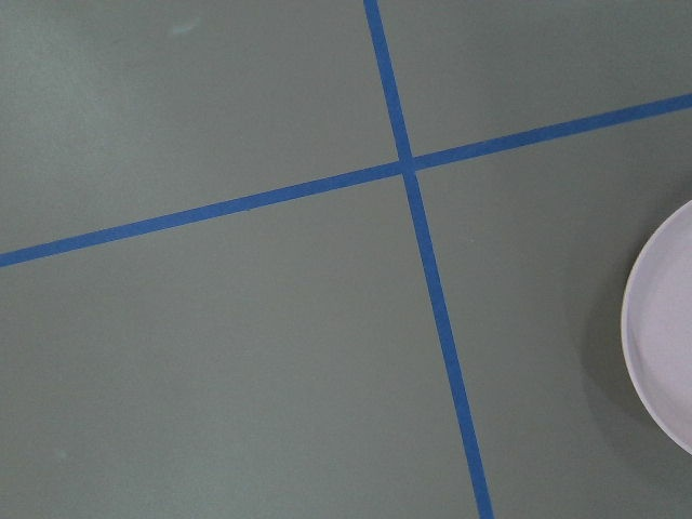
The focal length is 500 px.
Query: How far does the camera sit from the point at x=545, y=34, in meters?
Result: 0.360 meters.
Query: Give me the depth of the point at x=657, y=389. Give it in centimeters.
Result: 34.0 centimeters.
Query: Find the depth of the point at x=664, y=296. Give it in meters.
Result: 0.345 meters.
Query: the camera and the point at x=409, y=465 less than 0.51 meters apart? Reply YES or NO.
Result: YES.
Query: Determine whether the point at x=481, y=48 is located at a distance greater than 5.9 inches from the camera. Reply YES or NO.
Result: YES.
